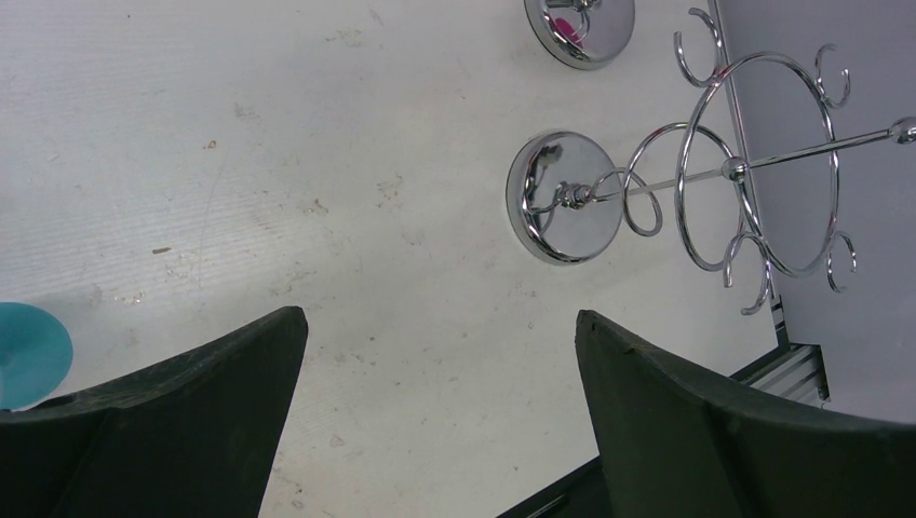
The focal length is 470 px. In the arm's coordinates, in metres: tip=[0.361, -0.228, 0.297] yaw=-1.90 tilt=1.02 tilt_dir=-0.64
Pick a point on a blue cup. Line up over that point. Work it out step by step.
Blue cup: pixel (36, 345)
Going straight down, the gripper lands at: (306, 300)
Gap right in the picture ≈ -0.183 m
Gap up in the picture ≈ -0.033 m
Picture right, in the arm's axes = (cos(yaw), sin(yaw)) = (cos(-1.90), sin(-1.90)) = (-0.323, -0.946)
Picture up, in the arm's axes = (-sin(yaw), cos(yaw)) = (0.946, -0.323)
Move = gap right * picture right + gap up * picture up = -0.183 * (-0.323, -0.946) + (-0.033) * (0.946, -0.323) = (0.028, 0.184) m
New position = tip + move = (0.361, -0.228) + (0.028, 0.184) = (0.389, -0.044) m
Length of the move = sqrt(0.028^2 + 0.184^2) = 0.186 m
Lined up already (within 0.02 m)? 0.186 >= 0.02, so no
